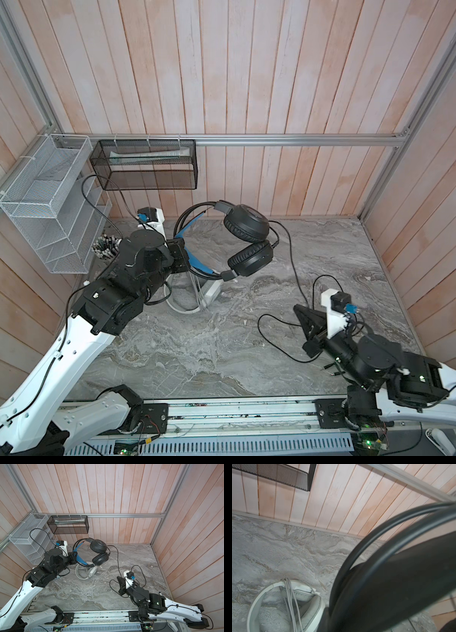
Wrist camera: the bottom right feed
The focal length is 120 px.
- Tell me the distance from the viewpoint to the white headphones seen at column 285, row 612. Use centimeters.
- Its depth is about 40cm.
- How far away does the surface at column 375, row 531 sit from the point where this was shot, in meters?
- That's 0.08m.
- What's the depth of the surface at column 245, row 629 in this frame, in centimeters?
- I'd say 33cm.
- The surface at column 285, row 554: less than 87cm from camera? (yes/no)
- yes
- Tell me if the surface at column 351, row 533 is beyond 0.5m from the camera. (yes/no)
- yes
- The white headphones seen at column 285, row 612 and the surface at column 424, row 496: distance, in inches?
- Estimated: 32in.
